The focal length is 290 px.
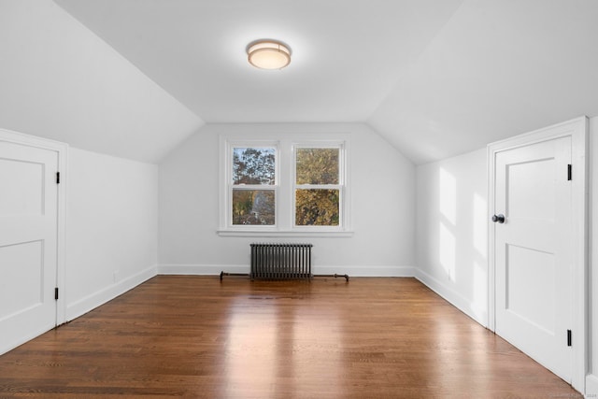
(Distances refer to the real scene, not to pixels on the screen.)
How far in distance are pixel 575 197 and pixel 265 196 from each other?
3705 millimetres

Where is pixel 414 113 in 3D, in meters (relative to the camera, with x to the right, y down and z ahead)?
(1.28, -0.95, 3.24)

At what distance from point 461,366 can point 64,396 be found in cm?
268

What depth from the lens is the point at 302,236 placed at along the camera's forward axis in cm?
462

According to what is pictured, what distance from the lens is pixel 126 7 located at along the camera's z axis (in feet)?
5.93

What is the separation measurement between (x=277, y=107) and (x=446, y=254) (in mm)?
2851

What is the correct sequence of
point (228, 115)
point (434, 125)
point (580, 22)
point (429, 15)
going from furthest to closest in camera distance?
point (228, 115), point (434, 125), point (429, 15), point (580, 22)

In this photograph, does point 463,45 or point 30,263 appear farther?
point 30,263

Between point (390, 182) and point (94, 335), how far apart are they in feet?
13.4

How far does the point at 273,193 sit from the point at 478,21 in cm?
350

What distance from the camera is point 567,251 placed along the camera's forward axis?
1.96m

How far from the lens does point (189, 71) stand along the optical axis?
9.00 ft

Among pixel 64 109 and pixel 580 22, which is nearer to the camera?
pixel 580 22

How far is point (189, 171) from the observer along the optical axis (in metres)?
4.65

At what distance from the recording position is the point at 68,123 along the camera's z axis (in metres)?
2.62

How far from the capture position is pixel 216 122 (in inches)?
182

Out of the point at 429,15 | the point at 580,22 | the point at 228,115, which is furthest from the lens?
the point at 228,115

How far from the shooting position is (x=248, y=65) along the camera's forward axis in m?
2.62

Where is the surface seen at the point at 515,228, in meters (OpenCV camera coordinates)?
(1.83, 0.24, 2.47)

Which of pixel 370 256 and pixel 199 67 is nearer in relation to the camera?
pixel 199 67

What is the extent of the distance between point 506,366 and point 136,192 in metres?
4.47

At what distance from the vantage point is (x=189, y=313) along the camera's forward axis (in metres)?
3.11

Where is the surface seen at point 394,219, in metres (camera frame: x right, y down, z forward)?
(1.50, 0.31, 4.57)
